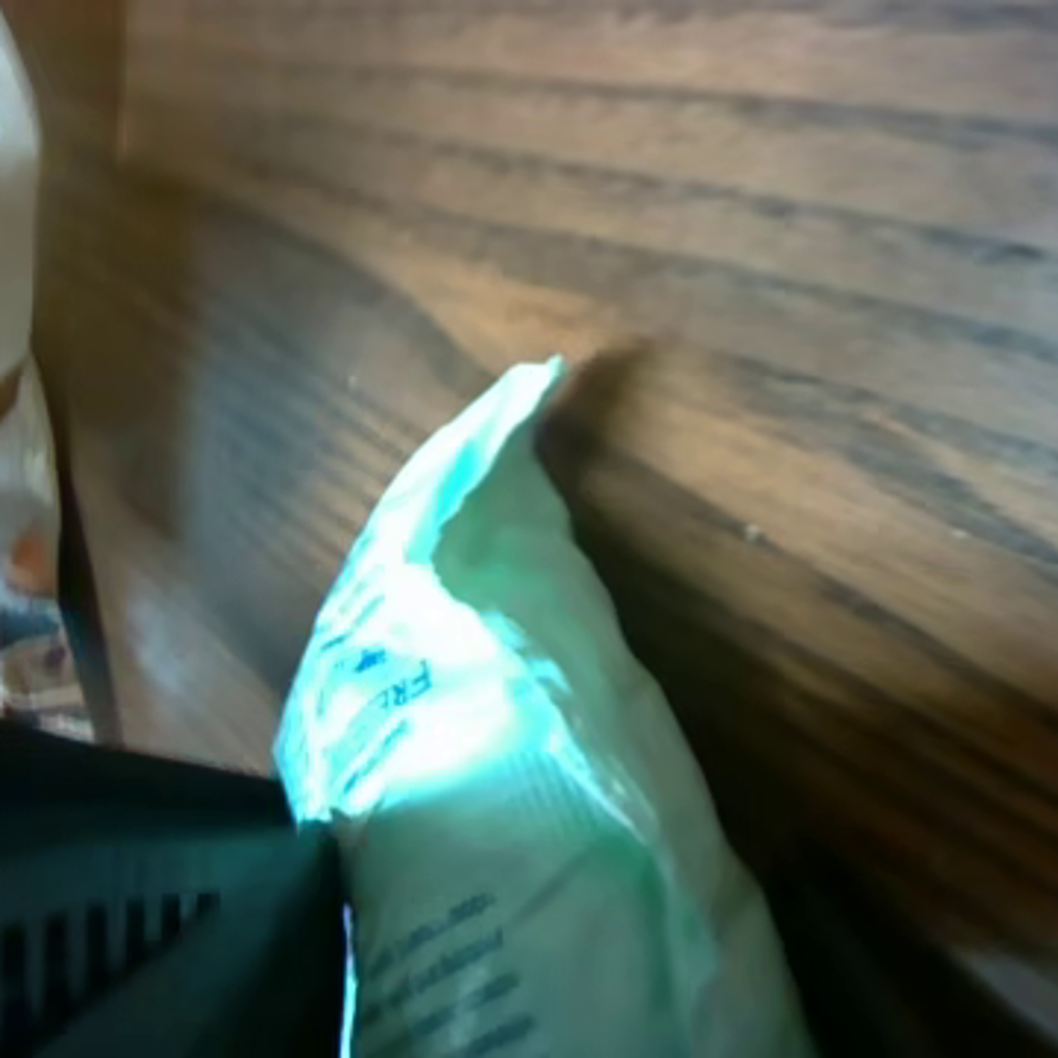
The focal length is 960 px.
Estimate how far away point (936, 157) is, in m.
0.07
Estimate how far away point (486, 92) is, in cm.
9.4
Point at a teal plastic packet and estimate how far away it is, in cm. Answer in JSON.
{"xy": [559, 936], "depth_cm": 7.4}
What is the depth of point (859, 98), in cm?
7.1
